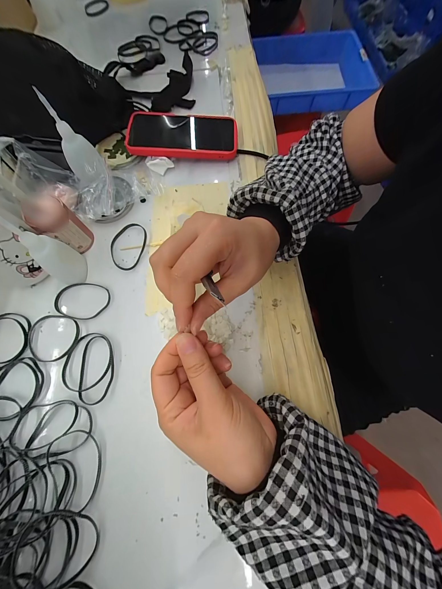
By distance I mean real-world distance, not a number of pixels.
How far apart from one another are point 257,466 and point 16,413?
0.864 ft

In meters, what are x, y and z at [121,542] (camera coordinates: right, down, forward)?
(-0.091, 0.228, 0.204)

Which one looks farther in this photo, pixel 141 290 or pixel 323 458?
pixel 141 290

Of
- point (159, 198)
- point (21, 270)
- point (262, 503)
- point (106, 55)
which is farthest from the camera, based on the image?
point (106, 55)

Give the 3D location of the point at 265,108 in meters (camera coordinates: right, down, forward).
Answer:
(0.077, -0.322, 0.384)

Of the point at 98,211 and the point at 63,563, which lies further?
the point at 98,211

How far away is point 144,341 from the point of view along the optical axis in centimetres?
26.5

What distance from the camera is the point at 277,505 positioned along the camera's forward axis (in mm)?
127

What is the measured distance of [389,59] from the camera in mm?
1578

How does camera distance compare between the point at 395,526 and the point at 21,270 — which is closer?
the point at 395,526

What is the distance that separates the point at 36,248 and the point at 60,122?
17.0 centimetres

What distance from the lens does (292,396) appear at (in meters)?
0.231

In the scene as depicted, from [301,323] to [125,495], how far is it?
0.831 ft

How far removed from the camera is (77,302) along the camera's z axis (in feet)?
0.916

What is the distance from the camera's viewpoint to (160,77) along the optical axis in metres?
0.433

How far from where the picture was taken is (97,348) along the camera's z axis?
258 mm

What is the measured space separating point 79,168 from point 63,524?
40.6 cm

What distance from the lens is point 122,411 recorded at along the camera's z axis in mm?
240

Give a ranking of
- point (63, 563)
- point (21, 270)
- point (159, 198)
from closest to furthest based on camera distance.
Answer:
1. point (63, 563)
2. point (21, 270)
3. point (159, 198)

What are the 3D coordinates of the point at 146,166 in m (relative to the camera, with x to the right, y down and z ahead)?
(-0.116, -0.198, 0.345)

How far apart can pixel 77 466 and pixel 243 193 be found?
12.70 inches

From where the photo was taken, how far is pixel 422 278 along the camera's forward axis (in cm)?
40.9

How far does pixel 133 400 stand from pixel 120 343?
0.066 meters
